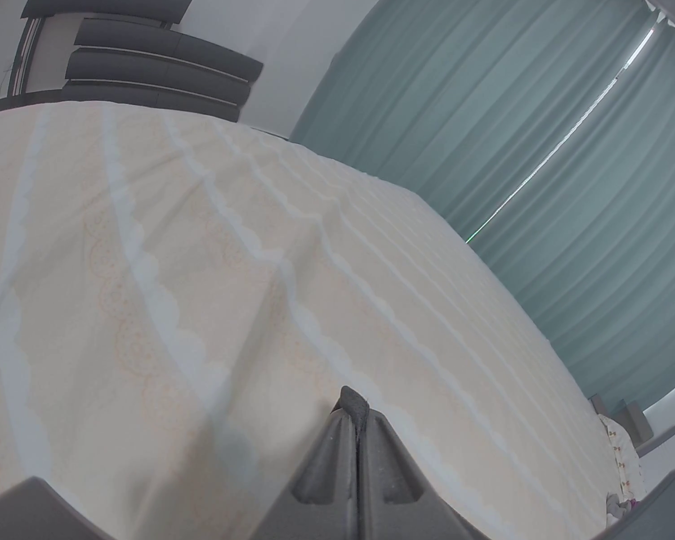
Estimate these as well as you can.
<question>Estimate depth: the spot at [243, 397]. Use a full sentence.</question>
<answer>The depth of the spot at [243, 397] is 91 mm.</answer>
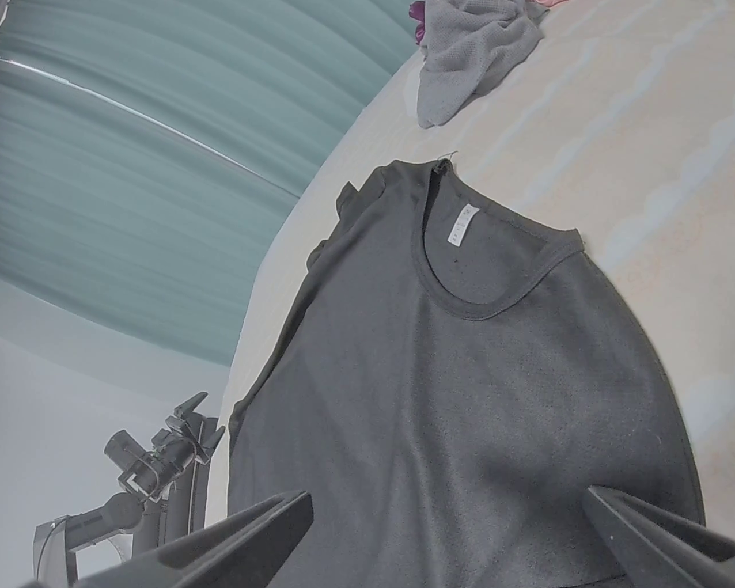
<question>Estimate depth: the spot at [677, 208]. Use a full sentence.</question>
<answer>The depth of the spot at [677, 208] is 87 mm.</answer>
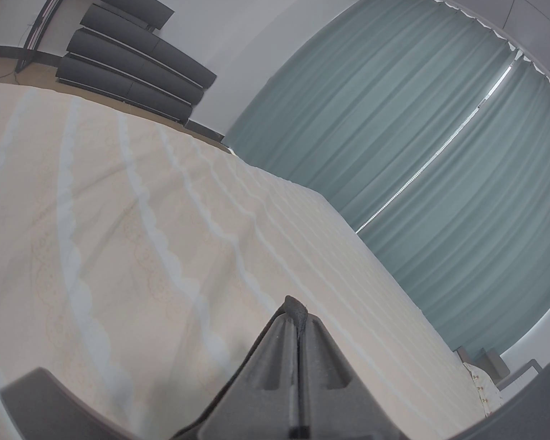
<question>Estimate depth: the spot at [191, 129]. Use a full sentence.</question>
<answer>The depth of the spot at [191, 129] is 1696 mm.</answer>
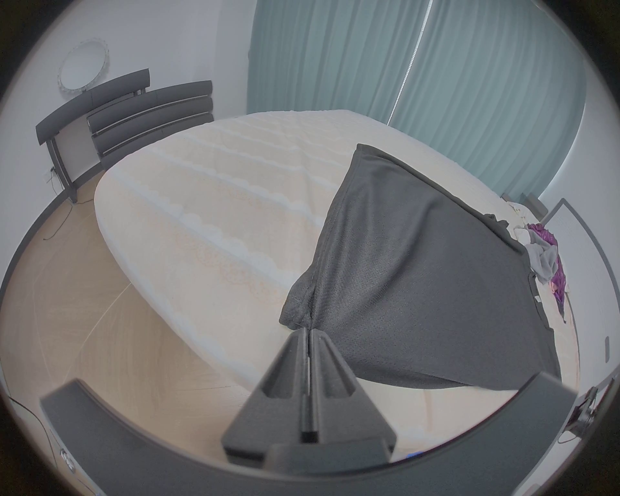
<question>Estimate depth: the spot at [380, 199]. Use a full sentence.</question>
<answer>The depth of the spot at [380, 199] is 208 mm.</answer>
